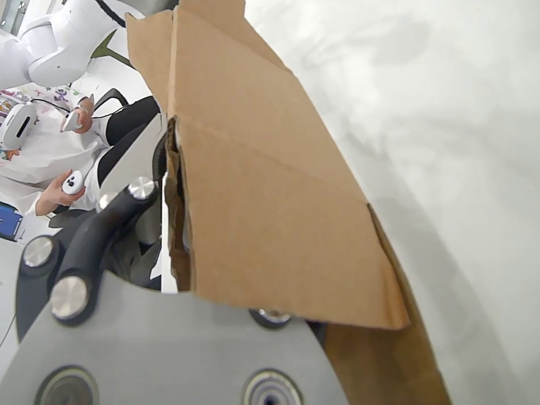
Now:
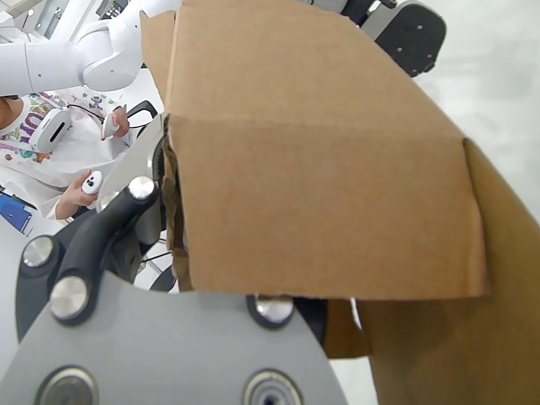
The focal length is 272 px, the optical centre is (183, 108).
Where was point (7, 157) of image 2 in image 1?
out of view
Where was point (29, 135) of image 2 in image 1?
out of view
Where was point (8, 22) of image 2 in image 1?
out of view
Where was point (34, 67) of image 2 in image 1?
out of view
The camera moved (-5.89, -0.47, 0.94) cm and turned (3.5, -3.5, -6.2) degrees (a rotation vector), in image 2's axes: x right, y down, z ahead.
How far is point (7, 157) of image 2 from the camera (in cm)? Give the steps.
Match in image 1: out of view, so can't triangulate
Estimated depth ≈ 81.1 cm
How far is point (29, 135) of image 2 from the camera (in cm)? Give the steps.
Match in image 1: out of view, so can't triangulate
Estimated depth ≈ 84.8 cm
